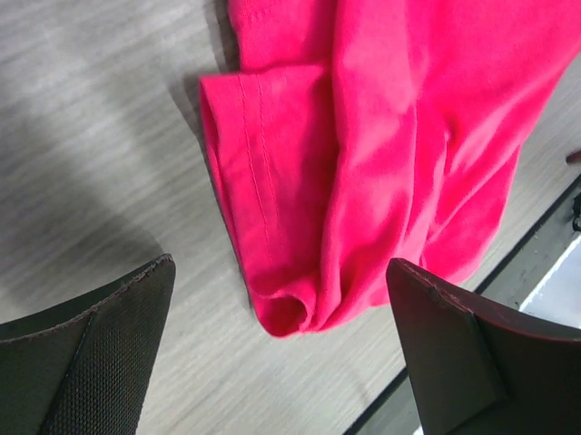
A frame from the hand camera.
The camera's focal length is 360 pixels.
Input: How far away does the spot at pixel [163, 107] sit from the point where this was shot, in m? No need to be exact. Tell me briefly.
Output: Roughly 0.13 m from the viewpoint.
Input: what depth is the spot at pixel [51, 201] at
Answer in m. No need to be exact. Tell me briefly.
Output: 0.12 m or so.
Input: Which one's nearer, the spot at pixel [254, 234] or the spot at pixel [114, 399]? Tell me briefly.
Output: The spot at pixel [114, 399], it seems.
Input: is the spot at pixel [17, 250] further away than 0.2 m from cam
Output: No
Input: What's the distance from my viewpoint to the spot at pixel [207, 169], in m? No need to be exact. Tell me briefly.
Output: That's 0.15 m.
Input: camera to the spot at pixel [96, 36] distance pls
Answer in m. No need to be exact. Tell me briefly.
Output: Roughly 0.11 m from the viewpoint.
